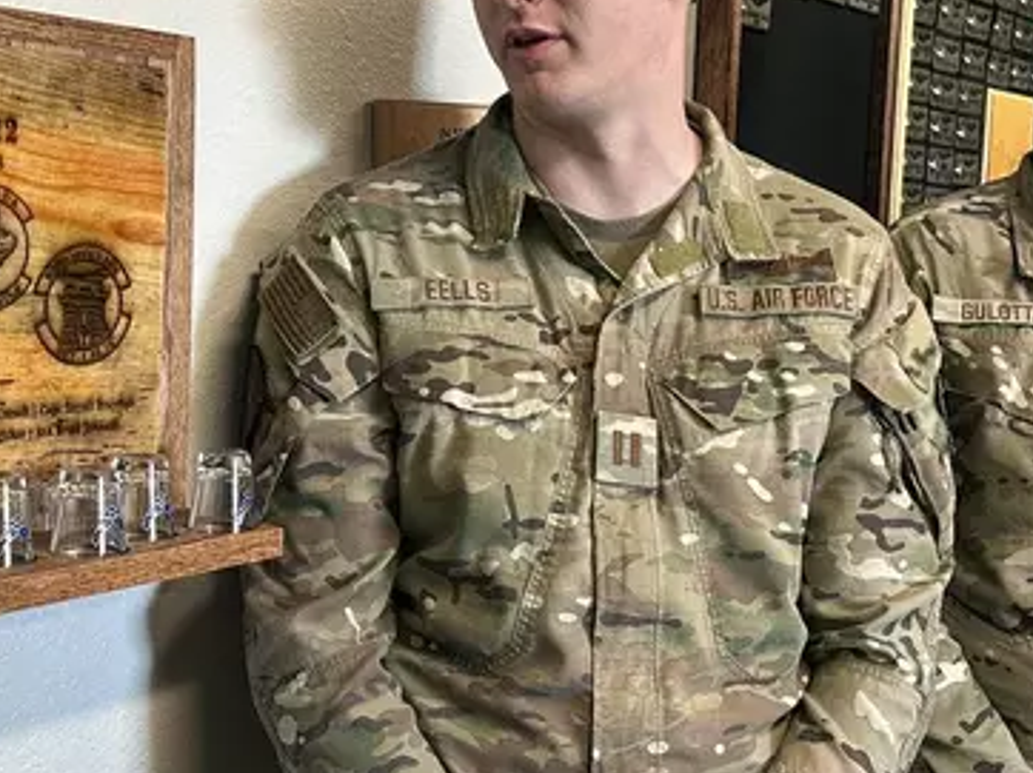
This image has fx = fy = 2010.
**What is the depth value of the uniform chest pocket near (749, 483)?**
Its depth is about 1160 millimetres.

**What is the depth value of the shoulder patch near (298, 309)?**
Its depth is about 1141 millimetres.

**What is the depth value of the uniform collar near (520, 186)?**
Its depth is about 1175 millimetres.

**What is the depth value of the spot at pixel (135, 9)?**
Its depth is about 1104 millimetres.

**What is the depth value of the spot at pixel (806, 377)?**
Its depth is about 1174 millimetres.

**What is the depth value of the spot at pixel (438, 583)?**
Its depth is about 1153 millimetres.

